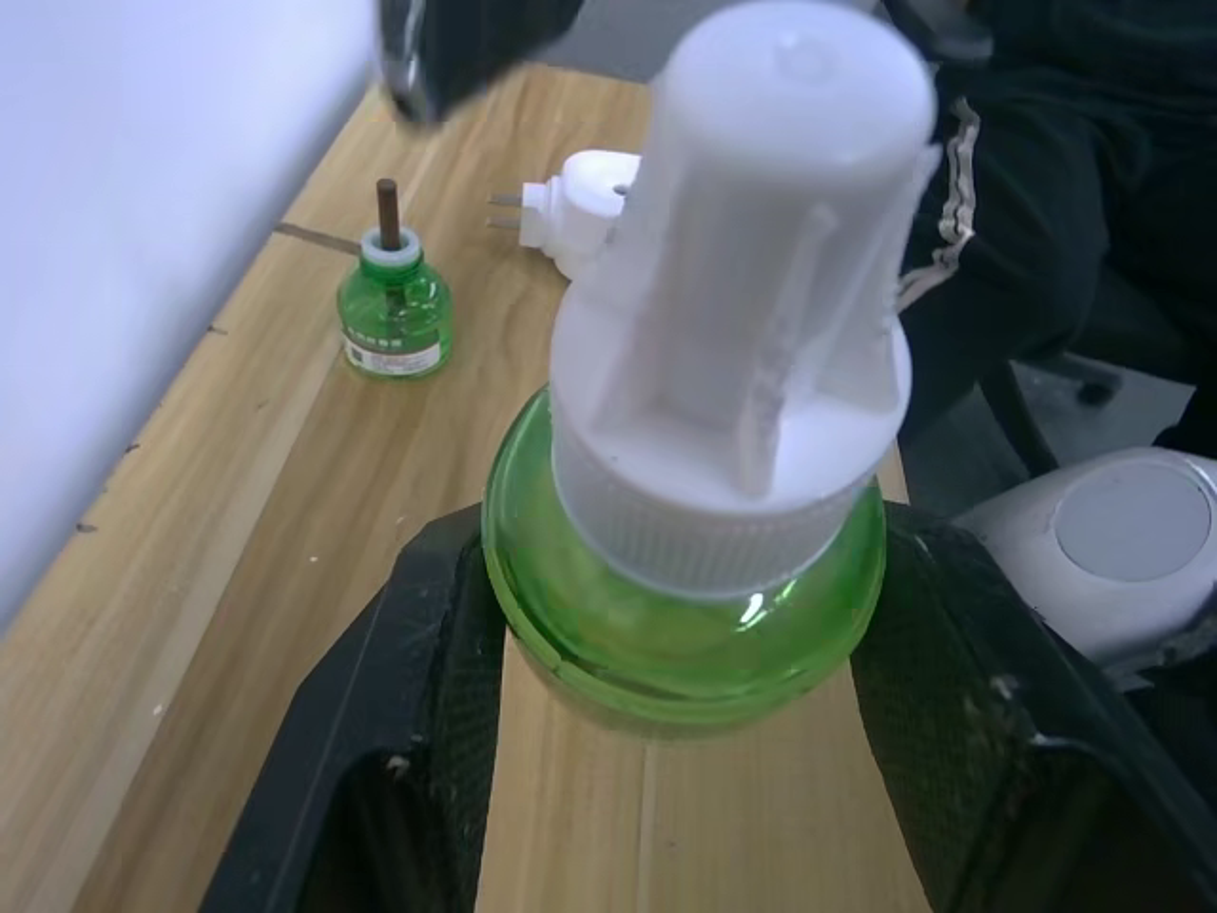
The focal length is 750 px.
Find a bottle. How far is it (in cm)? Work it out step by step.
Pixel: (394, 303)
Edge pixels: (340, 288), (436, 272)
Apparent size = √((436 - 340)² + (288 - 272)²) = 97 px
Physical size ≈ 3.6 cm
Depth = focal length × physical size / apparent size = 750 × 3.6 / 97 = 27.8 cm
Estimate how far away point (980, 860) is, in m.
0.063
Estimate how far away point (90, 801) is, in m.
0.193
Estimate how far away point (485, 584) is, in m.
0.074
